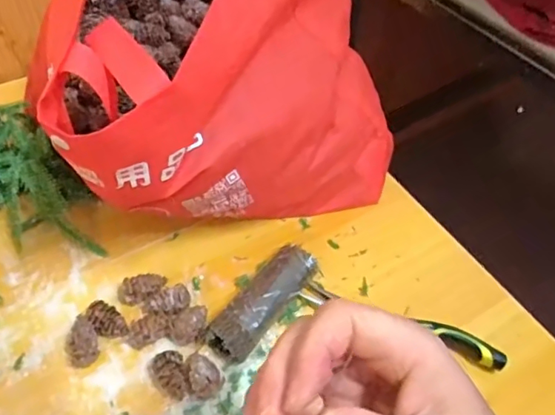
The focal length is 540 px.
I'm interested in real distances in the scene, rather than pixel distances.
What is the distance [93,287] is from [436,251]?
0.30 metres

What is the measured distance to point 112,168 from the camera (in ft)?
1.09

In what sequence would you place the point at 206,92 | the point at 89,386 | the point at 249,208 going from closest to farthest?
the point at 206,92, the point at 89,386, the point at 249,208

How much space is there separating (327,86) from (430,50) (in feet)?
1.17

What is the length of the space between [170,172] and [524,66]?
1.542 ft

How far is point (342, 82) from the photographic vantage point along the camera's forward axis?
1.587 feet

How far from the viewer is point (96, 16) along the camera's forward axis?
485 mm

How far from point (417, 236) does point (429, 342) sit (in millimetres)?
301

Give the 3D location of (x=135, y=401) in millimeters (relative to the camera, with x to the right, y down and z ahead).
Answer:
(-103, 141, 396)

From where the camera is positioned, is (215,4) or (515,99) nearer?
(215,4)

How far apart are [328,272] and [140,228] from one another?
0.18m

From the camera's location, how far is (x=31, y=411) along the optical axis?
0.39m

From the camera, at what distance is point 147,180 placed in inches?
13.87

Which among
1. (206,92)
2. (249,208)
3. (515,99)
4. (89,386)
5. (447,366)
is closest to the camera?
(447,366)

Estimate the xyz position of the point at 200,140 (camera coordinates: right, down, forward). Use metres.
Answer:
(-0.055, -0.048, 0.388)

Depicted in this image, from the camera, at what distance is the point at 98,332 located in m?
0.42

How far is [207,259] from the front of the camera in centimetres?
48.2

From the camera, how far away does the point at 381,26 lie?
0.81m

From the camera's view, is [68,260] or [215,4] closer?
[215,4]

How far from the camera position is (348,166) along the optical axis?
49.2 cm

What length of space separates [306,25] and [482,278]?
26.7cm

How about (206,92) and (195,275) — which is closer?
(206,92)

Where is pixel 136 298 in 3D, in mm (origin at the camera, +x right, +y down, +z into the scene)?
(-113, 73, 436)
